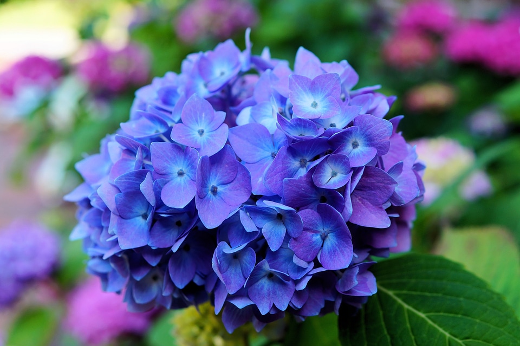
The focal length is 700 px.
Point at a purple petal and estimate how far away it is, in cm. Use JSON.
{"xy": [372, 198], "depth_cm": 33.2}
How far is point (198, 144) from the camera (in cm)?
33.7
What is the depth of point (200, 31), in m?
0.841
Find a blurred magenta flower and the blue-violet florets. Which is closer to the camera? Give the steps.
Blurred magenta flower: pixel (449, 168), depth ≈ 63.7 cm
Blue-violet florets: pixel (249, 189), depth ≈ 33.3 cm
Compare the depths: 33.3 < 63.7
Answer: blue-violet florets
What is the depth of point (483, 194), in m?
0.671
